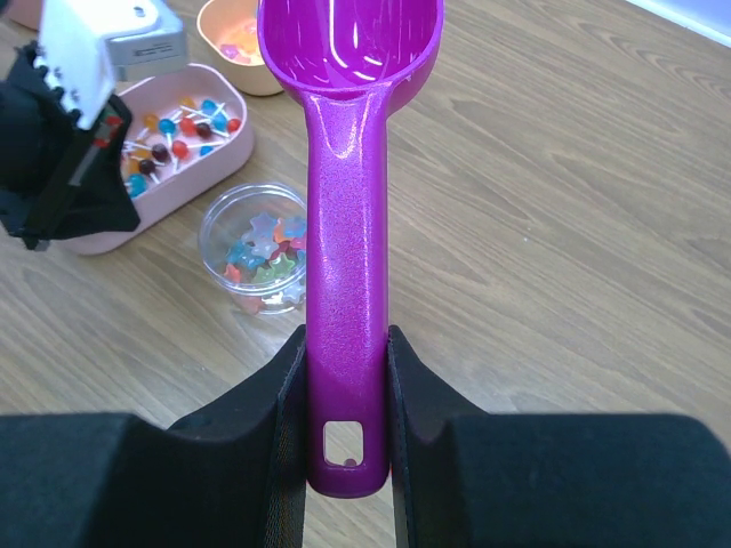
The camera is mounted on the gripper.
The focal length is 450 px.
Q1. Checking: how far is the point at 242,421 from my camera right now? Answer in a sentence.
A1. That's 7.5 centimeters.

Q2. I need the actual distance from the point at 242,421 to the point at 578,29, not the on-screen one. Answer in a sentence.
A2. I'd say 54.6 centimeters.

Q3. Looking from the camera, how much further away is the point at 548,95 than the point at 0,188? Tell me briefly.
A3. 18.1 centimeters, approximately.

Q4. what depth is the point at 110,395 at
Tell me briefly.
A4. 32.5 centimeters from the camera.

